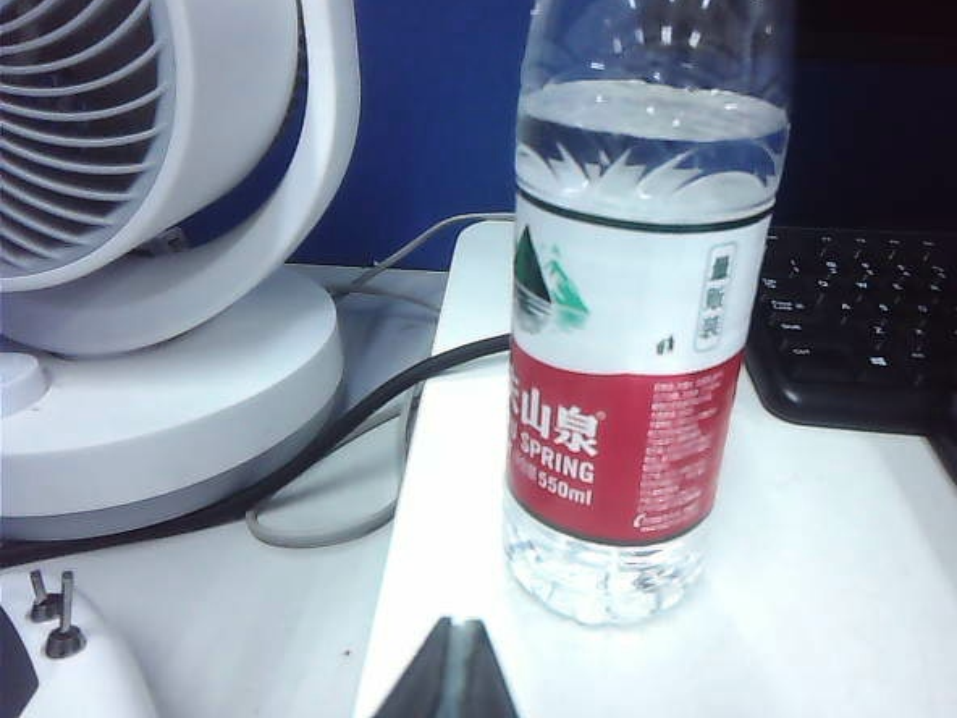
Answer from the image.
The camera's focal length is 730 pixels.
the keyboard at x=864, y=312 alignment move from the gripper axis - right: 166 millimeters; down: 83 millimeters
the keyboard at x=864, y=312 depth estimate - 352 millimeters
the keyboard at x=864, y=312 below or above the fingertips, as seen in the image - above
